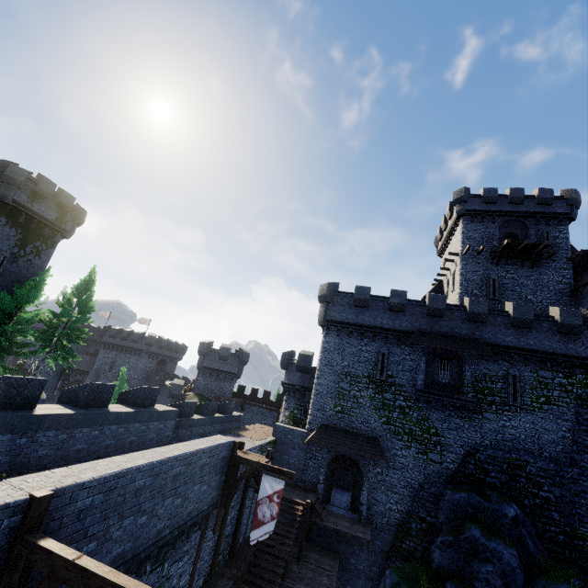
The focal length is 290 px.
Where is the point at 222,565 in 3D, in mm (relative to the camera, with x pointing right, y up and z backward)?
(-3985, -15193, -16453)

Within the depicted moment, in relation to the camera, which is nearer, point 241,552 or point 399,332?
point 241,552

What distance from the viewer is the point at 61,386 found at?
56938 mm

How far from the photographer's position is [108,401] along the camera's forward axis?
40.9ft

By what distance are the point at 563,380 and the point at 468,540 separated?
13.0 metres

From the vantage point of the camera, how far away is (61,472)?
711cm

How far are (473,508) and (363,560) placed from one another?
329 inches

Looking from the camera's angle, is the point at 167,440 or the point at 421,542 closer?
the point at 167,440

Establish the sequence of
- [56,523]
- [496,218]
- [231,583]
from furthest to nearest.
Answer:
[496,218]
[231,583]
[56,523]

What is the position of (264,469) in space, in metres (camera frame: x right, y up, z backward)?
(-1.43, -8.38, -14.08)

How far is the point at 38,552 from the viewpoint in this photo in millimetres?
5430

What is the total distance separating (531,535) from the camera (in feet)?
57.3

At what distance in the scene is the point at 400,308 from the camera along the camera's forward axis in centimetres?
2467

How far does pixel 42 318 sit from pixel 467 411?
36970mm

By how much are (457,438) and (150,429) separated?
20514 millimetres

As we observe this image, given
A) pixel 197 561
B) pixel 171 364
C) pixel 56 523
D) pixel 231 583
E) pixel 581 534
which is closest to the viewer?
pixel 56 523

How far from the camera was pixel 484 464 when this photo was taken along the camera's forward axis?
20.2m

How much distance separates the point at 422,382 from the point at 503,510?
8.42 metres

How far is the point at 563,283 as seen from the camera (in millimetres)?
28250

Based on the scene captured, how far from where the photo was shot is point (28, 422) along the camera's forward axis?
901cm

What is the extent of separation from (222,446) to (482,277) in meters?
29.3

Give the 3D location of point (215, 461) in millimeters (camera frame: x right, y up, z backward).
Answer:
(-3530, -7534, -13211)

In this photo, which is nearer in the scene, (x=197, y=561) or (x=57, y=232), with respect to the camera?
(x=197, y=561)
